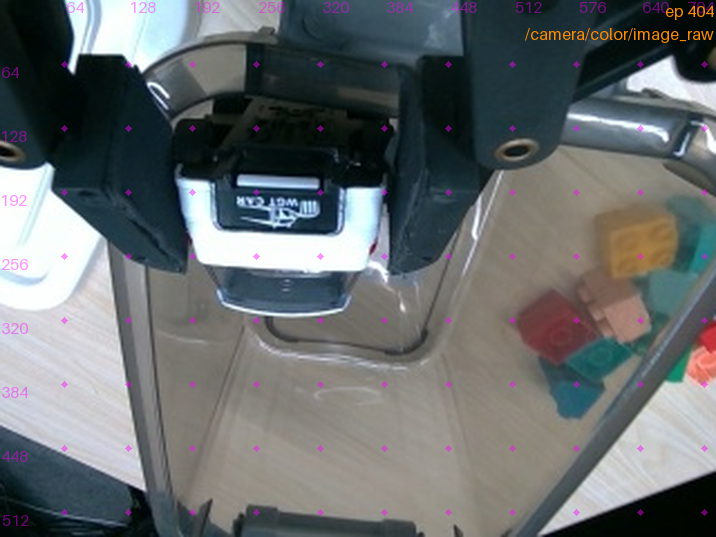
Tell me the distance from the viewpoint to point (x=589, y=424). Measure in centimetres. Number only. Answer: 17.3
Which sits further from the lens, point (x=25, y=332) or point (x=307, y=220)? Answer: point (x=25, y=332)
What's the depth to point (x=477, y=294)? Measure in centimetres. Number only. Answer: 28.0
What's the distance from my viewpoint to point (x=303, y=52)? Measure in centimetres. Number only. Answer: 8.2
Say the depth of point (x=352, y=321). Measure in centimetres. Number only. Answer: 30.9
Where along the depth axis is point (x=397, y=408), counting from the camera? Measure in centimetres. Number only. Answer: 31.0
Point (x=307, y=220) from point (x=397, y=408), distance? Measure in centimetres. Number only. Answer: 24.7
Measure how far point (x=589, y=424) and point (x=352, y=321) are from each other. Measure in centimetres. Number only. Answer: 16.1
